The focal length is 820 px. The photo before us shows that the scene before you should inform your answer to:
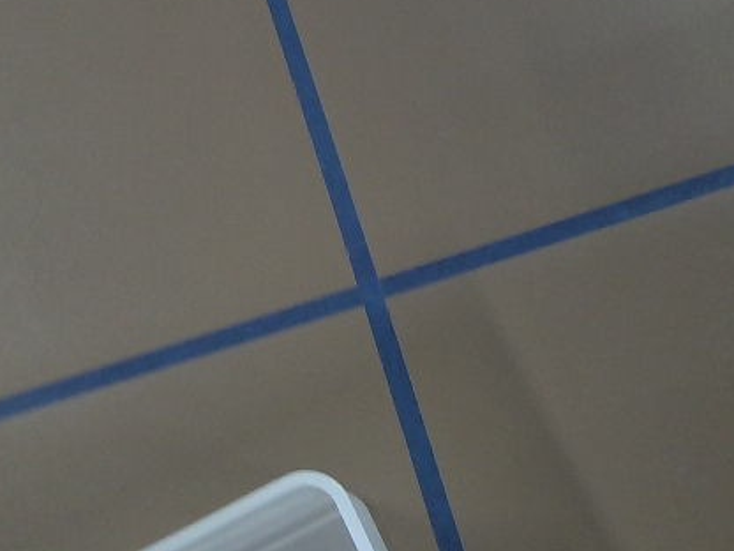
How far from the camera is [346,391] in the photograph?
1.188 ft

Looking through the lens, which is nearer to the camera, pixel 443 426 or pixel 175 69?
pixel 443 426

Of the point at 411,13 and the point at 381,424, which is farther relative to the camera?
the point at 411,13

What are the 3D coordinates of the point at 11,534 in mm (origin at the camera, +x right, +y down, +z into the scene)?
(-154, 112, 363)

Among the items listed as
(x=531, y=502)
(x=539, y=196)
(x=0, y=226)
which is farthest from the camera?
(x=0, y=226)

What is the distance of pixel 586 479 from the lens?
343mm

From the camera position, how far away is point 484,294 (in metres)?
0.366

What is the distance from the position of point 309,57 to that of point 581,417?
0.695ft

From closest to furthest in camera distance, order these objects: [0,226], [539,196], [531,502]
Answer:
[531,502] < [539,196] < [0,226]

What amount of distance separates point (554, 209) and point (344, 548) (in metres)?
0.175

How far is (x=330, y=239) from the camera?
379 millimetres

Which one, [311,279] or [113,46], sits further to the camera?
[113,46]

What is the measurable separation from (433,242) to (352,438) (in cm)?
9.5

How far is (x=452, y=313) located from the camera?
1.197 ft

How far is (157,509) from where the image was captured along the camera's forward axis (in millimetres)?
359

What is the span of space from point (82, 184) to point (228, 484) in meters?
0.158

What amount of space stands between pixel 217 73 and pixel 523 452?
23.0 cm

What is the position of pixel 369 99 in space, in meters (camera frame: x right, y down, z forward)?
(0.001, -0.084, 0.392)

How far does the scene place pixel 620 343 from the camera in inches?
13.95

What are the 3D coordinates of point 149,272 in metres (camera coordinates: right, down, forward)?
(-0.100, -0.001, 0.384)

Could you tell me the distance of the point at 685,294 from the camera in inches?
14.02

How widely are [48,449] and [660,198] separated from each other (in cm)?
29.6

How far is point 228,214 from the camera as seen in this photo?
38.6 cm
